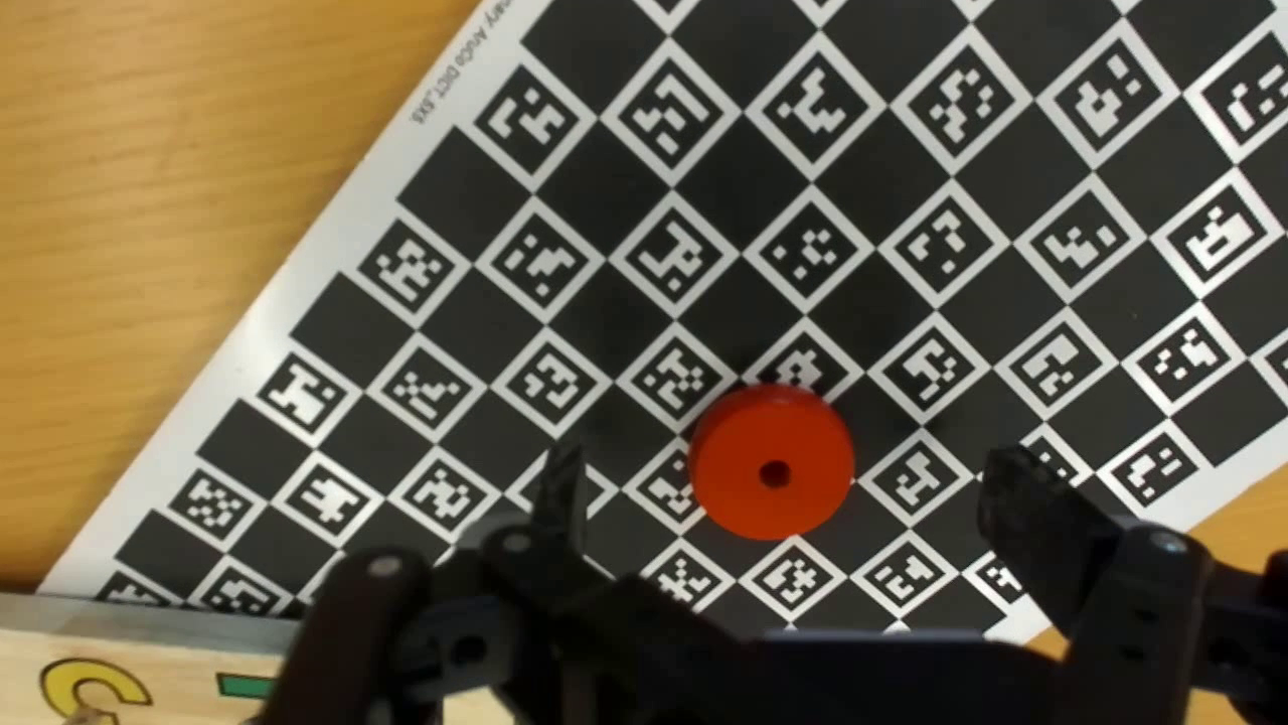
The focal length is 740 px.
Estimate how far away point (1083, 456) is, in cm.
17.4
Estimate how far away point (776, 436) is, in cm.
16.0
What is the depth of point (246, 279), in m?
0.161
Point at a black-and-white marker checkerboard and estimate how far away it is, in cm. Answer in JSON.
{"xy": [919, 207], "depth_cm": 15.1}
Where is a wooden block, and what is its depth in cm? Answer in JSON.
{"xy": [149, 666], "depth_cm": 17.9}
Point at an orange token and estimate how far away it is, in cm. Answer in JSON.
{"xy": [771, 451], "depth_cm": 16.1}
